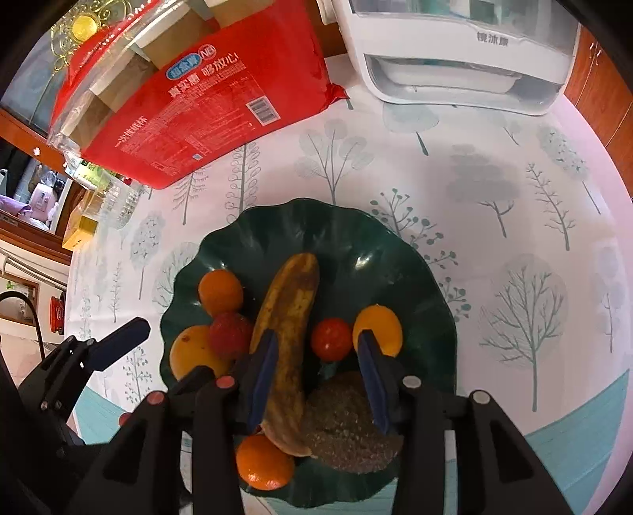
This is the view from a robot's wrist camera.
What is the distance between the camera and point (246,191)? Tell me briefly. Roughly 23.1 cm.
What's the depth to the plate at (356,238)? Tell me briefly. 16.1 cm from the camera.
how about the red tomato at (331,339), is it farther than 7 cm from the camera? yes
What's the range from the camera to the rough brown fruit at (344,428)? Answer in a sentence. I'd say 10.1 cm.
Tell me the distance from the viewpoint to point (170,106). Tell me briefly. Looks like 15.7 cm.
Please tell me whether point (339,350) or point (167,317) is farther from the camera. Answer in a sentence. Point (167,317) is the farther one.
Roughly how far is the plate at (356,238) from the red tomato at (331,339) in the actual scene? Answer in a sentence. My estimate is 6.9 cm.
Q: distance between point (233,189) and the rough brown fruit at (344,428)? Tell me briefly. About 23.8 cm apart.
